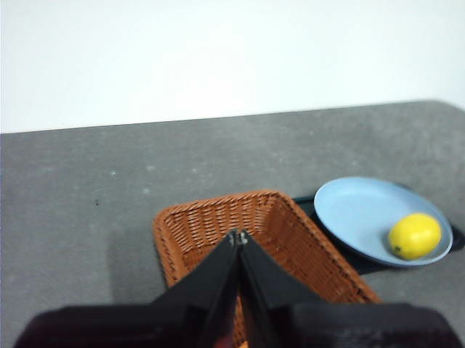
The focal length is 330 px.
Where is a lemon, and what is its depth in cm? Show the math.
Pixel: (415, 235)
Edge pixels: (391, 247), (439, 224)
Apparent size = sqrt((439 - 391)^2 + (247 - 224)^2) = 53 px
True size ≈ 7.3 cm
Depth = focal length * true size / apparent size = 330 * 7.3 / 53 = 45.5 cm
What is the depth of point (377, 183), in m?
0.603
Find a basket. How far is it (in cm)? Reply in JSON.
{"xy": [189, 228], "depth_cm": 43.9}
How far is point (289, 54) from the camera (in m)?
0.800
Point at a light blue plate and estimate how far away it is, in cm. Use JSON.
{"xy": [359, 209], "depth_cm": 55.7}
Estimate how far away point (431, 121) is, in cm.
92.6
